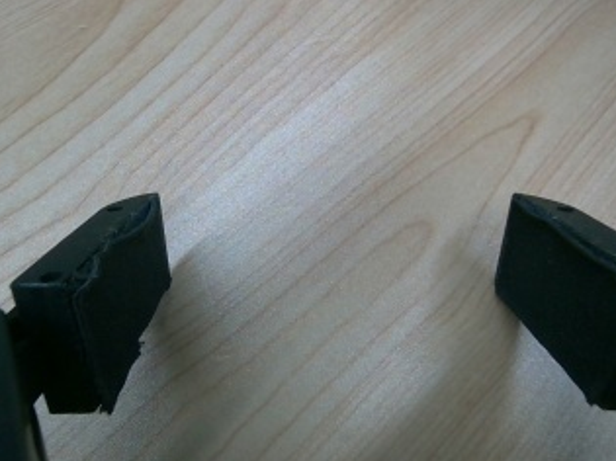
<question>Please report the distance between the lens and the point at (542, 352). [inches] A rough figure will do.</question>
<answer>4 in</answer>
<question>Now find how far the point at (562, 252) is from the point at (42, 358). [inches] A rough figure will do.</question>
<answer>3 in</answer>
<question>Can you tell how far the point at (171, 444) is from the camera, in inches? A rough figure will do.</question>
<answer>4 in</answer>
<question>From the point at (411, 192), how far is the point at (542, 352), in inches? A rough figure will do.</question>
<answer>2 in</answer>
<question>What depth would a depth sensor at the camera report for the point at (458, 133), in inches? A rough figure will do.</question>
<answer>5 in</answer>
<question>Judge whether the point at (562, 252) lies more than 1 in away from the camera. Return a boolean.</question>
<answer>true</answer>
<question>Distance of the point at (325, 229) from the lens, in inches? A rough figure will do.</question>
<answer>4 in</answer>
